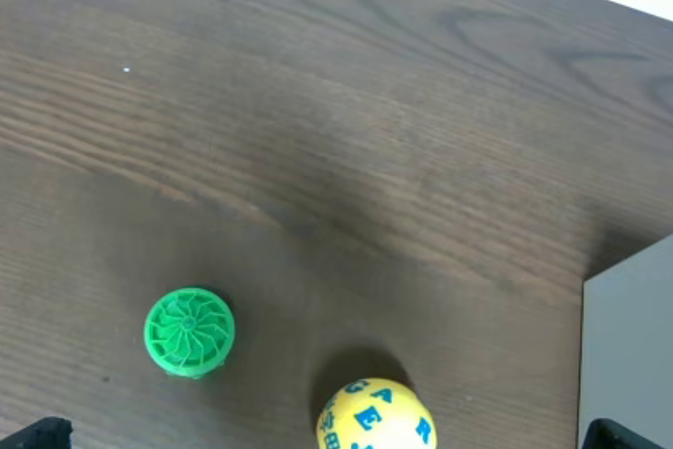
(1) Keeping the green round toy located at x=191, y=324 visible while masking the ball located at x=374, y=428, from which side of the image should a card slide in: left or right? Answer in JSON.
Solution: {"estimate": "right"}
(2) If a robot mixed up left and right and fetched what it thought was the right one of the ball located at x=374, y=428 and the green round toy located at x=191, y=324 in this image, which would it bring, the ball located at x=374, y=428 or the green round toy located at x=191, y=324? Answer in JSON.
Solution: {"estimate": "the green round toy"}
